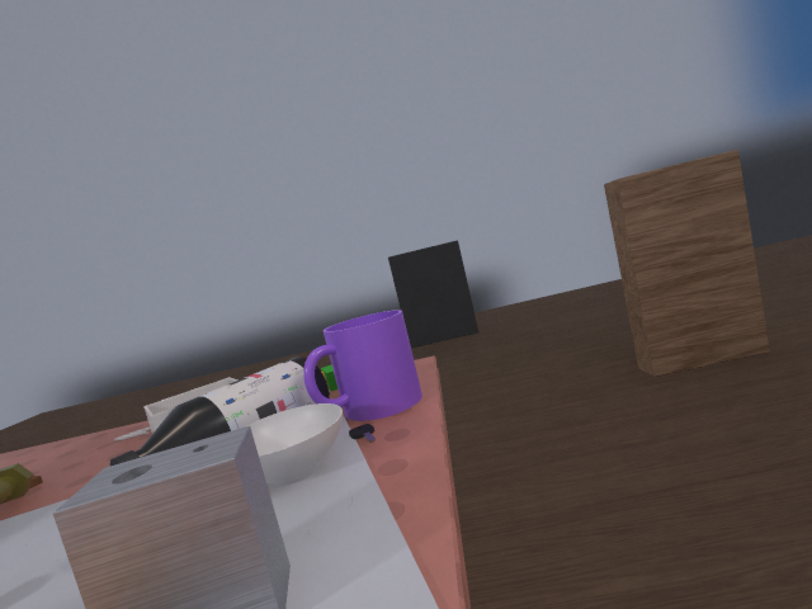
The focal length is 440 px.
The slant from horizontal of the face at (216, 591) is 90°.
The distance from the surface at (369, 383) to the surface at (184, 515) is 241 mm.
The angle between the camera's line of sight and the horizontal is 6°.
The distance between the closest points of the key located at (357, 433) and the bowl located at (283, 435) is 26 mm.
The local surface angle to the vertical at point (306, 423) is 34°.
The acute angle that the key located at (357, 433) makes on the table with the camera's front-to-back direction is 23°.
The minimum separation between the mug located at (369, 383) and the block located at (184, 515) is 179 mm.
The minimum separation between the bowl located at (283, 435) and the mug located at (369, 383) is 20 mm.
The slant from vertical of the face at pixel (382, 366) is 0°.
